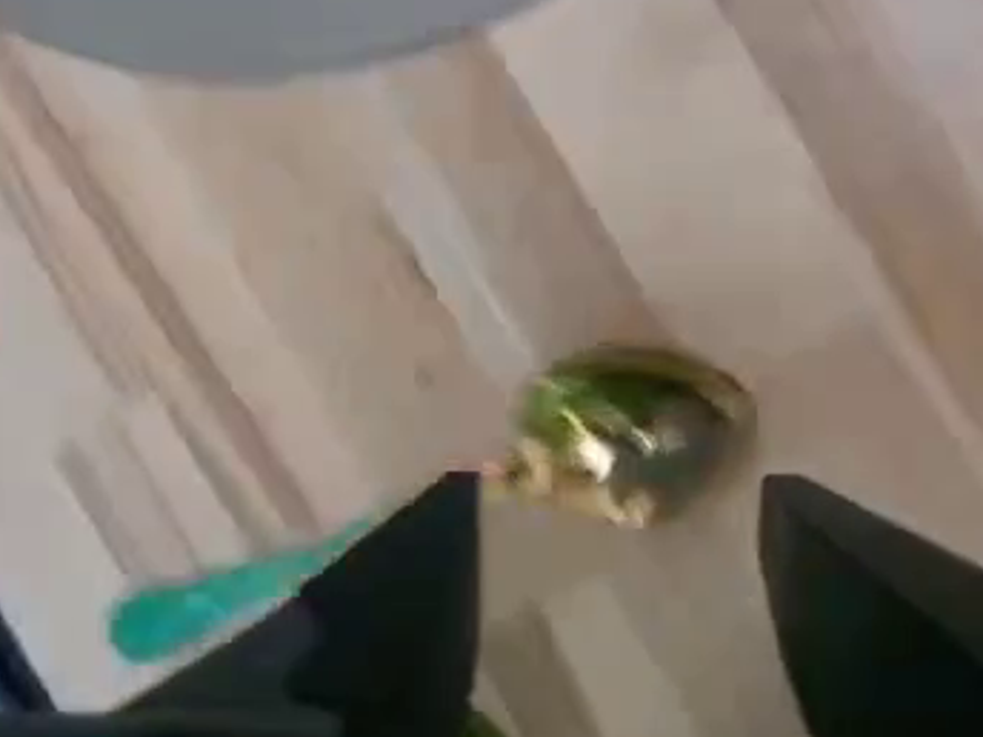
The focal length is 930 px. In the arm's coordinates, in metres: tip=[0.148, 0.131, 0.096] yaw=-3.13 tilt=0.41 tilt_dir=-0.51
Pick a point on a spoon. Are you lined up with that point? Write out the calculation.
Spoon: at (624, 441)
Spot straight below the gripper: (758, 371)
Error right in the picture: about -0.027 m
Error up in the picture: about -0.015 m
Picture right, in the arm's axes = (cos(yaw), sin(yaw)) = (cos(-3.13), sin(-3.13)) = (-1.000, -0.012)
Picture up, in the arm's axes = (-sin(yaw), cos(yaw)) = (0.012, -1.000)
Move = error right * picture right + error up * picture up = -0.027 * (-1.000, -0.012) + (-0.015) * (0.012, -1.000) = (0.027, 0.015) m
Target = tip + move = (0.148, 0.131) + (0.027, 0.015) = (0.175, 0.146) m
Distance to move = sqrt(0.027^2 + 0.015^2) = 0.031 m
Lined up (within 0.02 m)? 0.031 >= 0.02, so no
